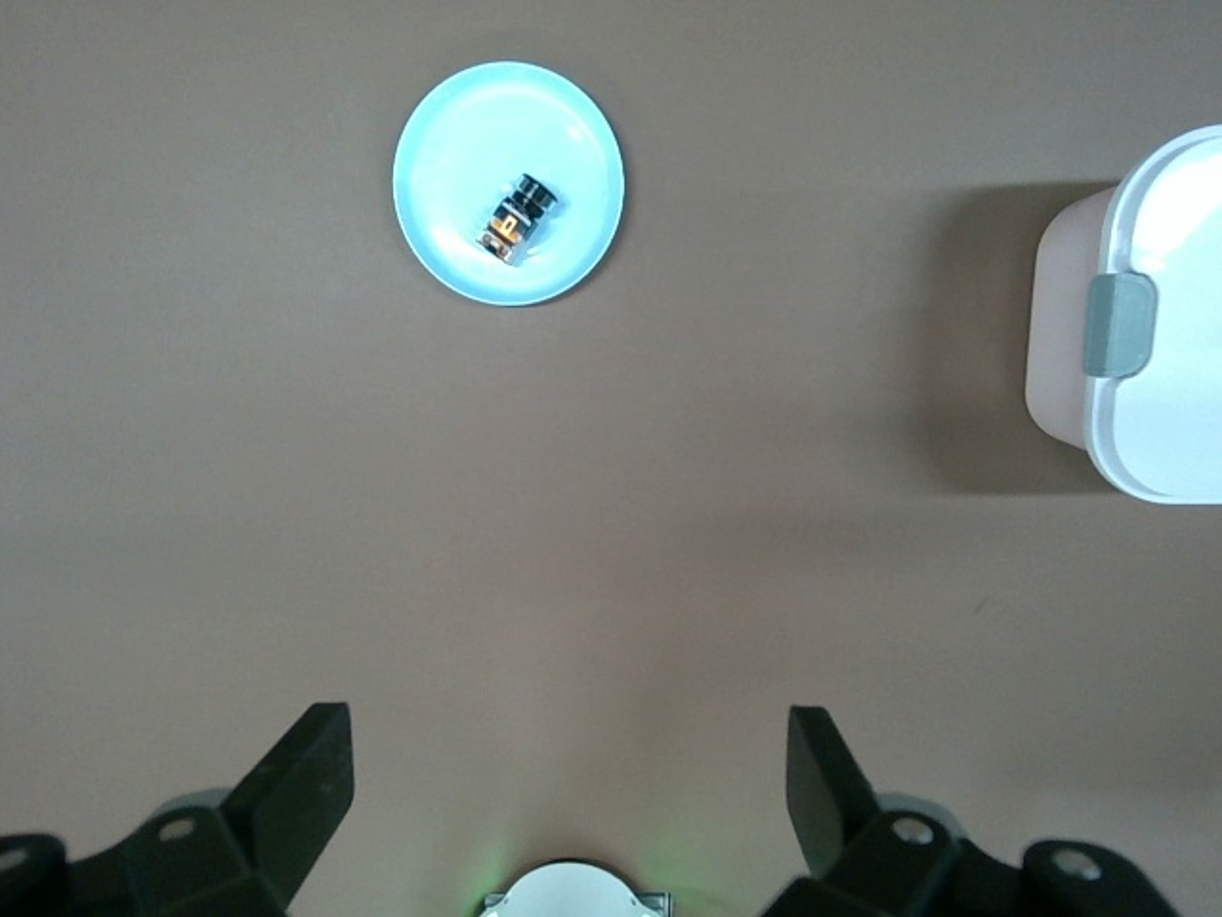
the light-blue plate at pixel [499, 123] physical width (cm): 18.4
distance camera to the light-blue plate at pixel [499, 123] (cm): 58.9
